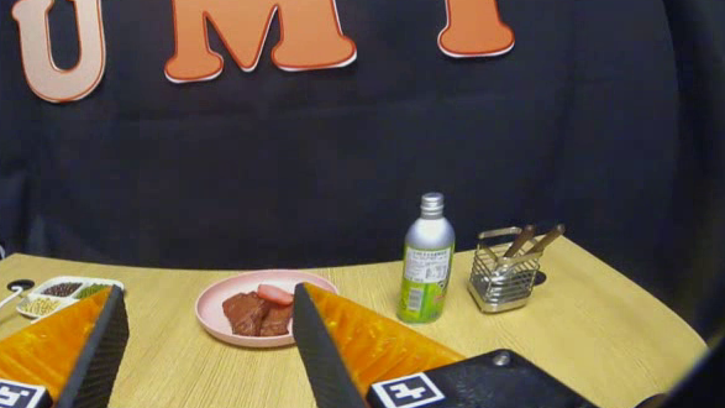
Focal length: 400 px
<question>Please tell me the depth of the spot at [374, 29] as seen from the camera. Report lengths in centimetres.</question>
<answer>70 centimetres</answer>
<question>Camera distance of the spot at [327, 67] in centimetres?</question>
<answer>72 centimetres</answer>
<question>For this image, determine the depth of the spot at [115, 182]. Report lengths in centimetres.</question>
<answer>80 centimetres</answer>
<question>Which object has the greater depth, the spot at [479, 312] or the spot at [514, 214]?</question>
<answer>the spot at [514, 214]</answer>
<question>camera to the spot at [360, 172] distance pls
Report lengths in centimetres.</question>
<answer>79 centimetres</answer>
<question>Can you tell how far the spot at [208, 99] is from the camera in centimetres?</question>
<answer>73 centimetres</answer>
